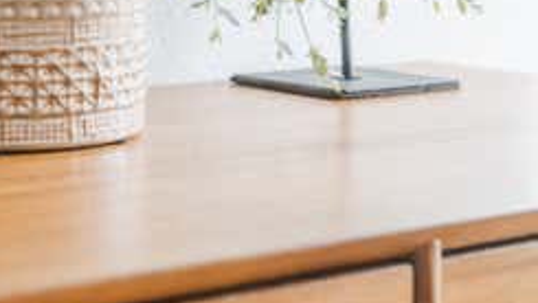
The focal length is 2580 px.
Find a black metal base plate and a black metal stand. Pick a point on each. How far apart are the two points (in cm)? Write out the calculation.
Black metal base plate: at (348, 86), depth ≈ 174.2 cm
Black metal stand: at (345, 69), depth ≈ 176.2 cm
Gap in the image plane ≈ 1.0 cm
Depth gap = 176.2 − 174.2 = 2.0 cm
Straight-line distance = √(gap in the image plane² + depth gap²) = √(1.0² + 2.0²) = 2.2 cm
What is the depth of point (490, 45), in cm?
203.7
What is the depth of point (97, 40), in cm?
152.4
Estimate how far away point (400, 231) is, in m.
1.34
